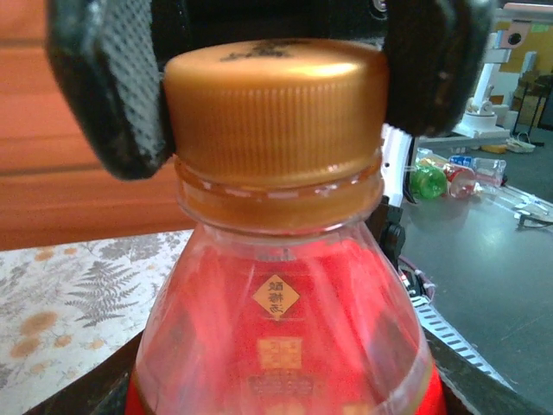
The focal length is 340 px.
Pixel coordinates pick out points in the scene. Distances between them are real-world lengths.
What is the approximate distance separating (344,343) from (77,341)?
0.445 metres

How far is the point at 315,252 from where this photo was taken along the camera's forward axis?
0.200 ft

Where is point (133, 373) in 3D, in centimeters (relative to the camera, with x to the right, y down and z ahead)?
(-2.7, 3.2, 6.4)

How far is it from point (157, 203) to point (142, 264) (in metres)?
0.154

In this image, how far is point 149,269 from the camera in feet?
1.746

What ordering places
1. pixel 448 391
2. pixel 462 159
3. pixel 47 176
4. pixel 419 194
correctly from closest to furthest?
pixel 448 391 → pixel 47 176 → pixel 419 194 → pixel 462 159

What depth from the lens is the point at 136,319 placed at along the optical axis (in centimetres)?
43.3

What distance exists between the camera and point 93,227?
2.132 feet

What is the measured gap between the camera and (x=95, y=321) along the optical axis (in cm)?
42.9

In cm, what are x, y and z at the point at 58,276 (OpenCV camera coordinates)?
(-33.6, 10.7, 51.3)

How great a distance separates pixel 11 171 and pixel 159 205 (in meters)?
0.251

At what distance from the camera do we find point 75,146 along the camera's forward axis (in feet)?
1.922

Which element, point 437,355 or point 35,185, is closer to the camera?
point 437,355

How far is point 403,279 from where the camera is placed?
1.605 feet

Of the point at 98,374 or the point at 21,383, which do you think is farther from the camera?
the point at 21,383

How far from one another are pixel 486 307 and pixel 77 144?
27.13 inches

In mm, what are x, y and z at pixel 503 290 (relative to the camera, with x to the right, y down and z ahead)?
(323, 120, 476)

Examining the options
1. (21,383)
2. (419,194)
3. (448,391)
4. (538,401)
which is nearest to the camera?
(448,391)

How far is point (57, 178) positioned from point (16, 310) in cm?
24.9

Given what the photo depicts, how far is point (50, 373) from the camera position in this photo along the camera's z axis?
360 mm

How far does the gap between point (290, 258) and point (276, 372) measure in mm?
20

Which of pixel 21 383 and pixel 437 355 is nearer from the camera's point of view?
pixel 437 355

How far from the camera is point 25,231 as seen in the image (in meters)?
0.622
